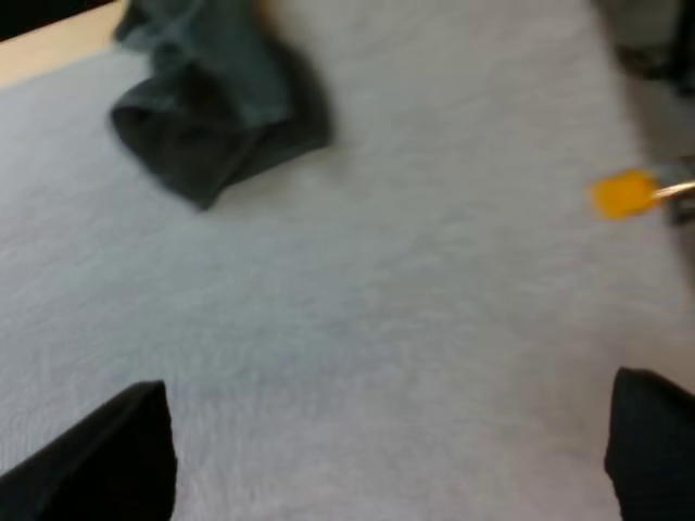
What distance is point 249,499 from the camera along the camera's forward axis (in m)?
0.413

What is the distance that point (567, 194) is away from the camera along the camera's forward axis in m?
0.438

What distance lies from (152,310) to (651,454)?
42.7 cm

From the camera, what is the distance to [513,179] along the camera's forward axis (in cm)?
45.1

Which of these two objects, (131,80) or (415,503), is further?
(131,80)

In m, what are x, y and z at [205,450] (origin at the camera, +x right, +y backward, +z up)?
(-0.097, -0.432, -0.117)

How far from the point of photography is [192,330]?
465 millimetres

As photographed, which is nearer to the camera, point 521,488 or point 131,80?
point 521,488

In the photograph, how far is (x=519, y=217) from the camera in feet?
1.442

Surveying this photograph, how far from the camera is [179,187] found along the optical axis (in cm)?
47.8

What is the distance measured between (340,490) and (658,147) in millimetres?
299

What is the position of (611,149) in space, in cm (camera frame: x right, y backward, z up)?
(17.0, -44.2, 8.1)

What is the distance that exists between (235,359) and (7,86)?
35.7 cm

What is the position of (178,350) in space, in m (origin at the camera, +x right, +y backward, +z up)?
(-0.123, -0.462, -0.055)

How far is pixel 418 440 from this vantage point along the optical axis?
40.2 cm

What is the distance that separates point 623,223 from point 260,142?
10.10 inches

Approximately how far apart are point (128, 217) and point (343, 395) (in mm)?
225

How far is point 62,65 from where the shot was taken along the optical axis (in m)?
0.589

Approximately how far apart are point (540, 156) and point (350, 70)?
0.165m

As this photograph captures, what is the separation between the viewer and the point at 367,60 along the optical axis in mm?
516
